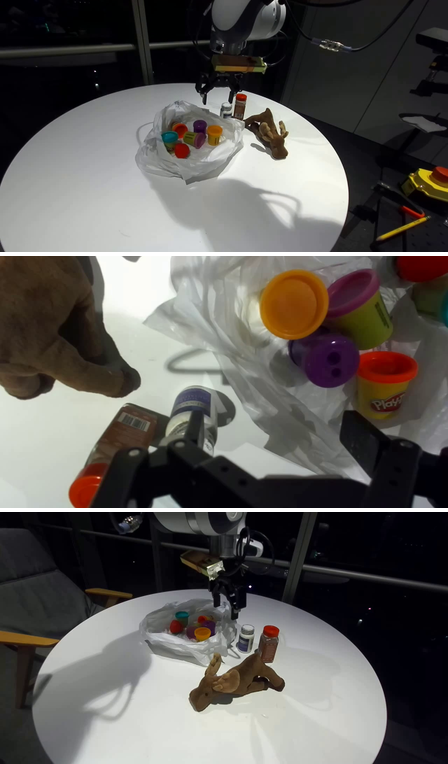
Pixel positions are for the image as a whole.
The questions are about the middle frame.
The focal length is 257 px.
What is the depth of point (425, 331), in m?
0.247
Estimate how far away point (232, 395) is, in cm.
28.6
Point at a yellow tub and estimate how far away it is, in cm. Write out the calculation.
Pixel: (382, 388)
Edge pixels: (387, 351), (387, 419)
Size in pixels = 419 - 351 = 68 px
True size ≈ 6.7 cm
Distance from the camera = focal length * true size / size in pixels = 257 * 6.7 / 68 = 25.3 cm
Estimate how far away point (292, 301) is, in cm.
19.4
